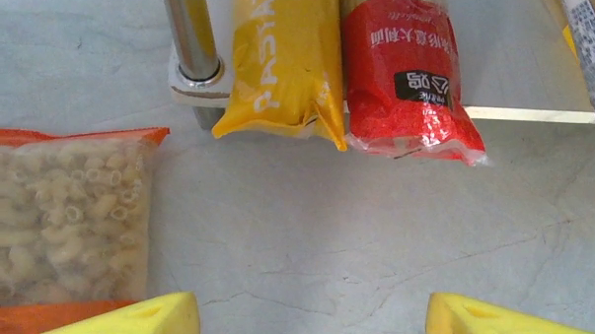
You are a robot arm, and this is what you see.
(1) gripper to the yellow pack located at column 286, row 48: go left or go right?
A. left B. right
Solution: A
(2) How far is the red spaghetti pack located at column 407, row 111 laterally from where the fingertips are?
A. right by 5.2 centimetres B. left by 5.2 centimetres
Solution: A
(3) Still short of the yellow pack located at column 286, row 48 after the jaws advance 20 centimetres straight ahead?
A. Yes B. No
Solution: B
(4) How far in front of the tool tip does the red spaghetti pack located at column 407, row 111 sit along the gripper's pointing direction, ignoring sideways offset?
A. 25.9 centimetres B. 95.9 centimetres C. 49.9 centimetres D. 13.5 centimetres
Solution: D
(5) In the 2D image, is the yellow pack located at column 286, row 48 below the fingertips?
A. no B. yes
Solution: A
